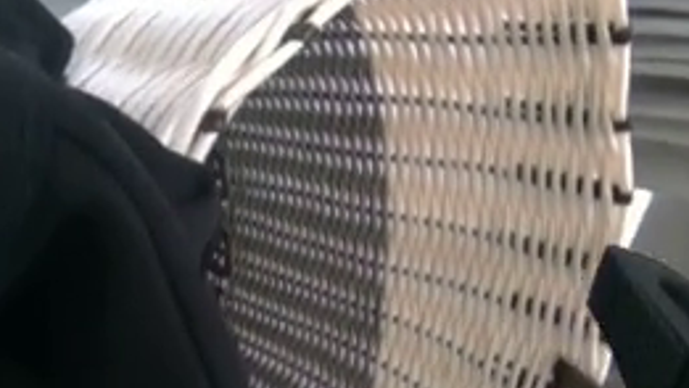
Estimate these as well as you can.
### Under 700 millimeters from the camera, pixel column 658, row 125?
no

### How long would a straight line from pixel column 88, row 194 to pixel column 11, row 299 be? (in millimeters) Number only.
35

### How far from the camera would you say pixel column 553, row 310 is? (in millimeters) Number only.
450

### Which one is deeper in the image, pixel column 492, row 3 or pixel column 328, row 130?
pixel column 328, row 130

